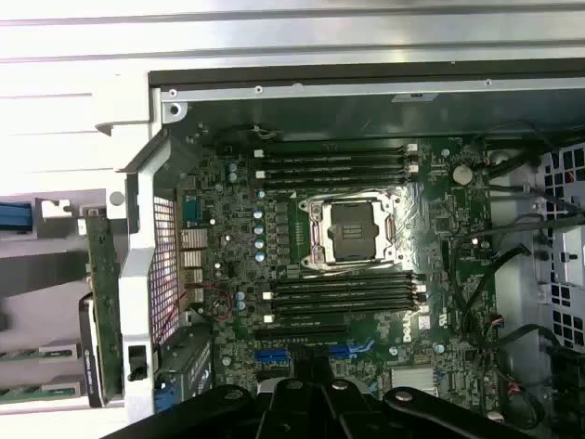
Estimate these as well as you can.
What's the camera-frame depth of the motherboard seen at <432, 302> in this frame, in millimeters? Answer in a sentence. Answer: The camera sees the motherboard seen at <432, 302> at a depth of 361 mm.
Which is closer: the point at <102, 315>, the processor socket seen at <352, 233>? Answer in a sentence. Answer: Measured from the camera, the closer of the point at <102, 315> and the processor socket seen at <352, 233> is the point at <102, 315>.
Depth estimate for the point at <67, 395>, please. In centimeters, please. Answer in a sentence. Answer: Relative to the camera, the point at <67, 395> sits at a depth of 34.0 cm.
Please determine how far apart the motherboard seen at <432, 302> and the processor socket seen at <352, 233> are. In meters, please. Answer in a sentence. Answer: distance from the motherboard seen at <432, 302> to the processor socket seen at <352, 233> is roughly 0.105 m
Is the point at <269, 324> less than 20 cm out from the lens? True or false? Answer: False
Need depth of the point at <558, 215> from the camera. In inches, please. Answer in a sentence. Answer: In camera coordinates, the point at <558, 215> has a depth of 14.1 in.
